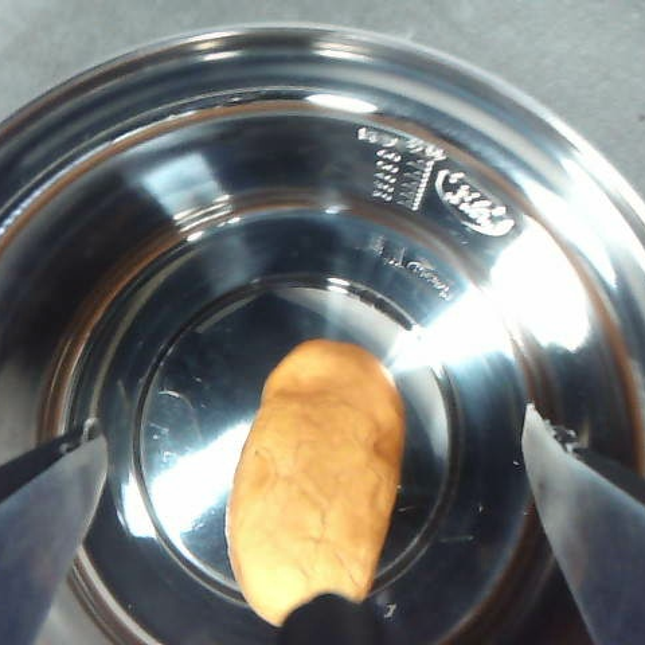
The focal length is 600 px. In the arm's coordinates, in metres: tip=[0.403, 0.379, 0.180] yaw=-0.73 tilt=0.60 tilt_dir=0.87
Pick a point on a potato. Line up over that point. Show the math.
Potato: at (316, 476)
Where the gripper would land: (321, 443)
Gap right in the image ≈ -0.001 m
Gap up in the image ≈ -0.009 m
Image right, in the arm's axes = (cos(yaw), sin(yaw)) = (cos(-0.73), sin(-0.73)) = (0.745, -0.667)
Image up, in the arm's axes = (-sin(yaw), cos(yaw)) = (0.667, 0.745)
Move = gap right · image right + gap up · image up = -0.001 · (0.745, -0.667) + (-0.009) · (0.667, 0.745) = (-0.007, -0.006) m
New position = tip + move = (0.403, 0.379) + (-0.007, -0.006) = (0.396, 0.373) m
Length of the move = √((-0.007)² + (-0.006)²) = 0.009 m
Lined up already (within 0.02 m)? 0.009 < 0.02, so yes
